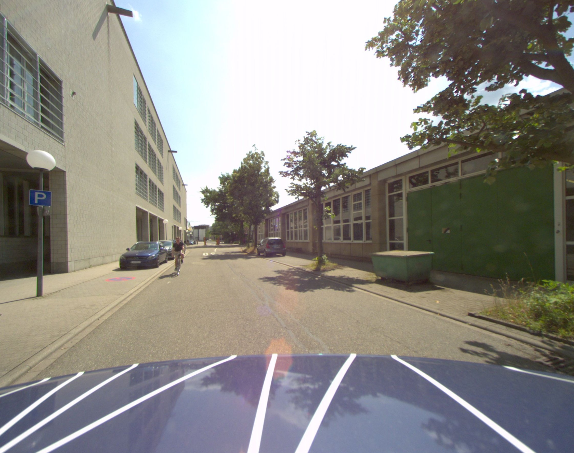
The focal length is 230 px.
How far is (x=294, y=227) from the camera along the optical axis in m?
24.2

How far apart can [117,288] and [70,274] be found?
5179 mm

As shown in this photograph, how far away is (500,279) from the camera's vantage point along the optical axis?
7.54 meters

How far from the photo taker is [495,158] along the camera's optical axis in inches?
188

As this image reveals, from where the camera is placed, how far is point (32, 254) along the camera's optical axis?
1148 cm

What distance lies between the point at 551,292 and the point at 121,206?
867 inches

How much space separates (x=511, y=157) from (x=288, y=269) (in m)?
9.22

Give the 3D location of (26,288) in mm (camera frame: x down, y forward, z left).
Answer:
(2125, 7321, 8901)

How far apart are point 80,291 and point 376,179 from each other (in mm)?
13074

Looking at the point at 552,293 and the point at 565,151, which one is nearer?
the point at 565,151

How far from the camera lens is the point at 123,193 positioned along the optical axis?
58.8 ft

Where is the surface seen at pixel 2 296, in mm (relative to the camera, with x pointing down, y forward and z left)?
(2073, 6332, 8457)

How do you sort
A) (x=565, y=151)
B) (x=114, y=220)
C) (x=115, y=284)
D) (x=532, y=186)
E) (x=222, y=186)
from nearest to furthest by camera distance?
1. (x=565, y=151)
2. (x=532, y=186)
3. (x=115, y=284)
4. (x=114, y=220)
5. (x=222, y=186)

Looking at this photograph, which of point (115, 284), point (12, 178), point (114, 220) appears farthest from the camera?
point (114, 220)

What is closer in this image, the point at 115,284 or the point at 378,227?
the point at 115,284

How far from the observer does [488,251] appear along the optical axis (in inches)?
309

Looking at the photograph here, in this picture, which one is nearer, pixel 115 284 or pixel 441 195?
pixel 115 284

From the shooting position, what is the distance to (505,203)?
749cm

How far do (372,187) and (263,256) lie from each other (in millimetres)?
11206

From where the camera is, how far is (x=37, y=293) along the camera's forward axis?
675 centimetres

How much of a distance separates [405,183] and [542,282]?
5799mm

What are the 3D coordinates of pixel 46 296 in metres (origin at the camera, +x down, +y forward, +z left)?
(2.07, 6.40, 7.15)

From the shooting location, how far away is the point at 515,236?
7.25m
